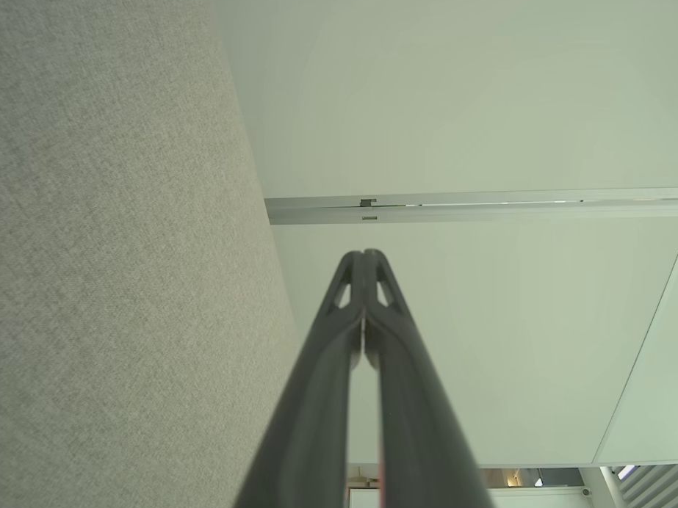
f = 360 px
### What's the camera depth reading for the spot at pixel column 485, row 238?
Around 754 mm.

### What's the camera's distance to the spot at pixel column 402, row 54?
Around 596 mm.

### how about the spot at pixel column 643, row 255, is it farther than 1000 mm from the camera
Nope.

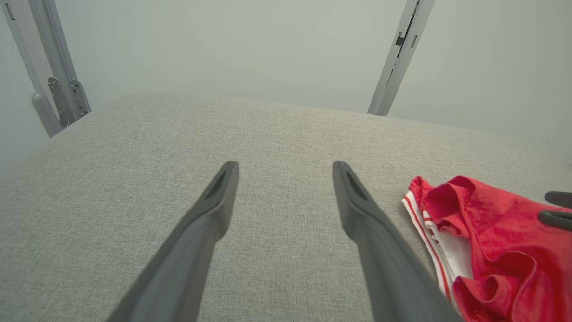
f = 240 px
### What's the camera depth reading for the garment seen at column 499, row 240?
Around 205 mm.

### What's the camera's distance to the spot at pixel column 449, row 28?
Around 662 mm.

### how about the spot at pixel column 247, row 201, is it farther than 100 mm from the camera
Yep.

